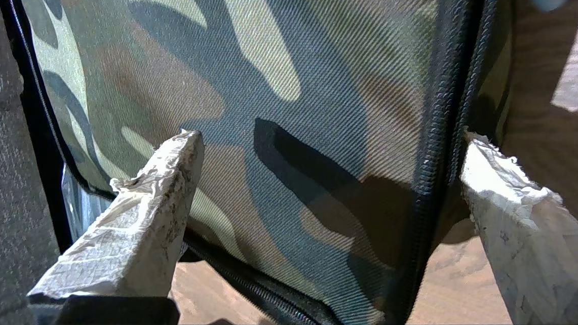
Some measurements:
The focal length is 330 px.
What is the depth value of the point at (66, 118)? Approx. 27.1 cm.
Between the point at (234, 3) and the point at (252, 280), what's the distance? Approx. 14.6 cm.
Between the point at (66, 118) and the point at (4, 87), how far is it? Approx. 37.7 cm.
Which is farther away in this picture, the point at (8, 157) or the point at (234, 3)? The point at (8, 157).
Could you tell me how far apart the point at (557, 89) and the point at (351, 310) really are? Approx. 20.3 cm.
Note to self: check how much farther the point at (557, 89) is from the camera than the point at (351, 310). Approx. 6.4 cm.
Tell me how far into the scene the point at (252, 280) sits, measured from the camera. Approx. 19.1 cm.
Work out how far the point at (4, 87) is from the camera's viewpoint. Approx. 52.6 cm.
